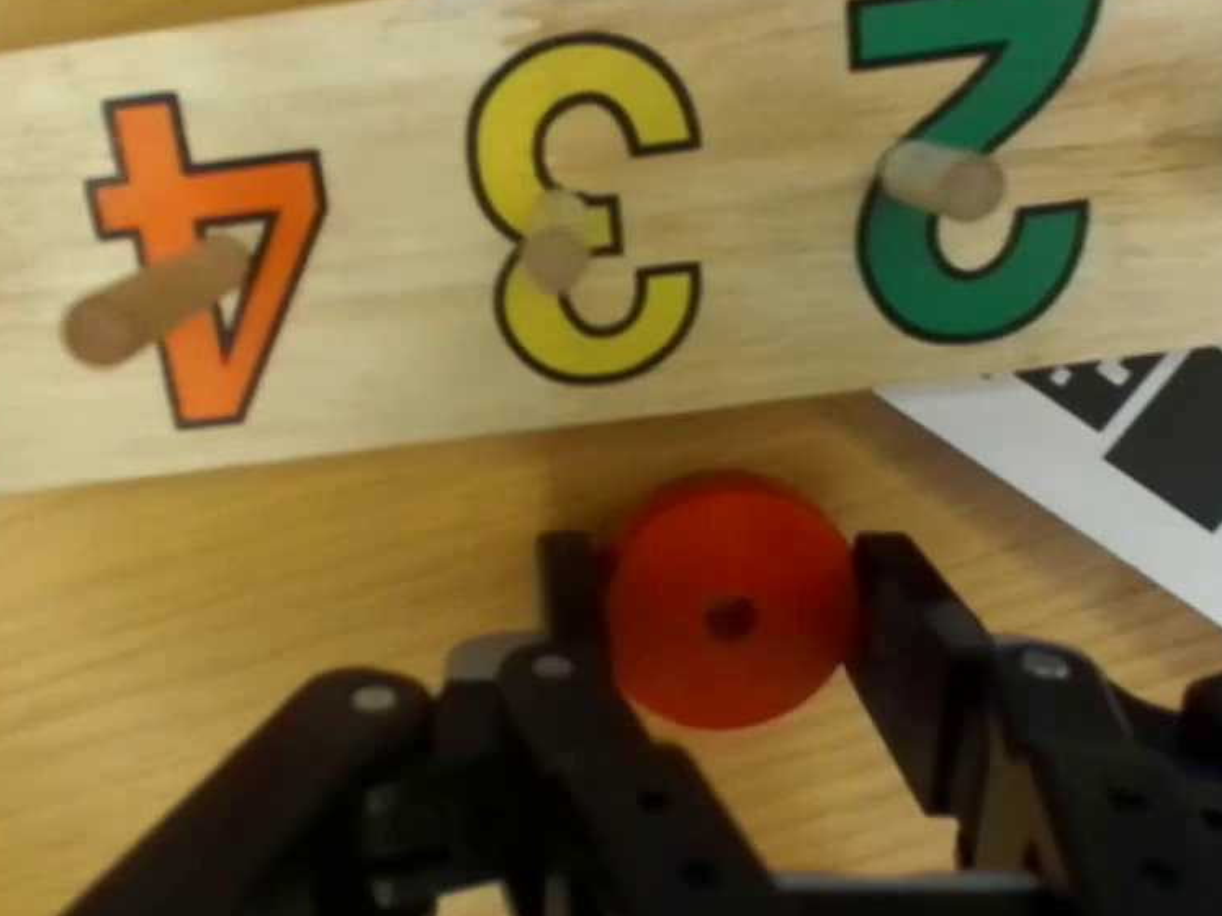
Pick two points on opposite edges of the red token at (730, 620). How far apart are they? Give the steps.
True size ≈ 3.5 cm
Opposite edges: (730, 473), (730, 728)
Size in the image = 728 − 473 = 255 px
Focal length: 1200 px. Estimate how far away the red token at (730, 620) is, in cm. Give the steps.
Depth = focal length × true size ÷ size in the image = 1200 × 3.5 ÷ 255 = 16.5 cm
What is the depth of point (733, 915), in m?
0.082
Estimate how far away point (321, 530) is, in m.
0.175
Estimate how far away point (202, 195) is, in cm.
14.2
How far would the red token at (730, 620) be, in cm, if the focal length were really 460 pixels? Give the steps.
Depth = focal length × true size ÷ size in the image = 460 × 3.5 ÷ 255 = 6.3 cm
